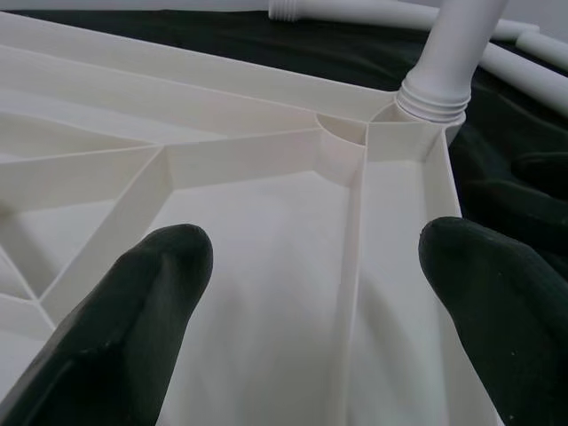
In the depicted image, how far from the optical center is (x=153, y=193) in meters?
0.189

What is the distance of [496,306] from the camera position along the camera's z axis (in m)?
0.070

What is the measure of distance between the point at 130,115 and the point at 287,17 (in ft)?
1.064

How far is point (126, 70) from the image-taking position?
0.271 meters

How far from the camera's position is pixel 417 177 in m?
0.238

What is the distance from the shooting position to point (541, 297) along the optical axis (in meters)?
0.061

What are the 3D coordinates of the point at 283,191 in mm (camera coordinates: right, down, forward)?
(-2, -13, 216)

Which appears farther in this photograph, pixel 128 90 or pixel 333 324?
pixel 128 90

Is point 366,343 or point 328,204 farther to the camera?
point 328,204

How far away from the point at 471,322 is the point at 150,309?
0.068 meters

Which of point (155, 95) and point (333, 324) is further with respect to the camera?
point (155, 95)

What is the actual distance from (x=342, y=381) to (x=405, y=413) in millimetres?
25

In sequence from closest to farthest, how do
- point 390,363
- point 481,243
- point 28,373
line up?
point 28,373 < point 481,243 < point 390,363

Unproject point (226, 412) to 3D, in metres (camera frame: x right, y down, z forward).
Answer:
(-0.020, 0.067, 0.121)

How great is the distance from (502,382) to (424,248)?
38 millimetres

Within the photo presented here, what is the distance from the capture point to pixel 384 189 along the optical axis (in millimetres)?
225

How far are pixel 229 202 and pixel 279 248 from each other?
0.141 ft

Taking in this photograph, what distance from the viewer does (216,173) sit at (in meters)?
0.210

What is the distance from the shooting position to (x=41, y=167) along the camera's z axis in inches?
6.84

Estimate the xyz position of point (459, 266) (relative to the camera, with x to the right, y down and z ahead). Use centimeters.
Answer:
(4.0, 1.3, 8.4)

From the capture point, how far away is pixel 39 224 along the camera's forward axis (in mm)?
176

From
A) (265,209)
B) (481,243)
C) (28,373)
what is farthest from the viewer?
(265,209)

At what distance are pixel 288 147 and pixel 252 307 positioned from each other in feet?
0.331
